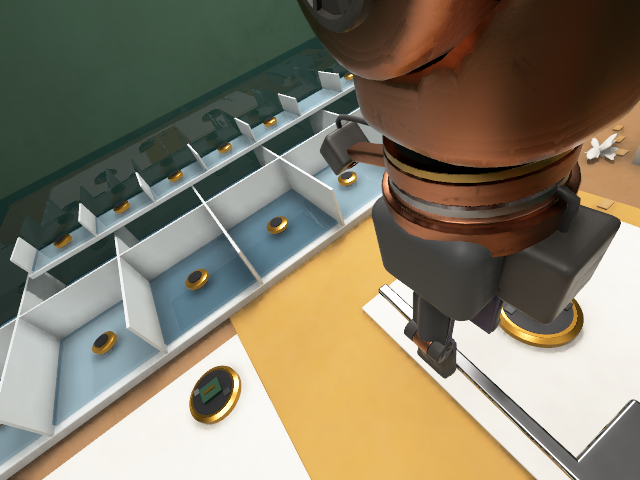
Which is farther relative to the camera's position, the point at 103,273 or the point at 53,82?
the point at 53,82

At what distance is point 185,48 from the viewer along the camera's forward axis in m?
1.672

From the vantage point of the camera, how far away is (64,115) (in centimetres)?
153.2

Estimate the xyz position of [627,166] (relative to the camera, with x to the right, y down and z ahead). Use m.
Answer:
(0.572, -0.137, 0.561)

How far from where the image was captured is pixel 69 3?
4.484 feet

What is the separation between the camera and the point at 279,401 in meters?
0.451

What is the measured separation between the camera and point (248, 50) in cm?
184.4

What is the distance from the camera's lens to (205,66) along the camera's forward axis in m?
1.762

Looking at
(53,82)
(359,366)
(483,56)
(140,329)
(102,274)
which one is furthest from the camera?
(53,82)

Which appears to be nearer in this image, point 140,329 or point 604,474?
point 604,474

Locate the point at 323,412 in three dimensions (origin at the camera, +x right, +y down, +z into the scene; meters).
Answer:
(0.005, 0.241, 0.423)

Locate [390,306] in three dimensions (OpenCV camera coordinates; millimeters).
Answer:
(116, 110, 497)

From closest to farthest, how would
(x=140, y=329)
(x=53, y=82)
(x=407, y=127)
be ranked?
(x=407, y=127)
(x=140, y=329)
(x=53, y=82)

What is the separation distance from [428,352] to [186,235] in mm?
646

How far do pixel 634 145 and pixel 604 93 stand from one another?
78.3 centimetres

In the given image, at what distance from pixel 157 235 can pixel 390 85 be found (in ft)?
2.269

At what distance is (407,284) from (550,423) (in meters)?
0.344

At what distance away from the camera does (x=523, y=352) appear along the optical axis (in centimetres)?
39.5

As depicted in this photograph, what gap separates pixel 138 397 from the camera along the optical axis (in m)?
0.535

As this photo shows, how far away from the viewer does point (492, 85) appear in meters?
0.062

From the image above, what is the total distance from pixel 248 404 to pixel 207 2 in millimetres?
1991

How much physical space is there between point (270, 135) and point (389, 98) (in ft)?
2.509

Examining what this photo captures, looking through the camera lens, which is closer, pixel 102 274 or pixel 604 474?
pixel 604 474
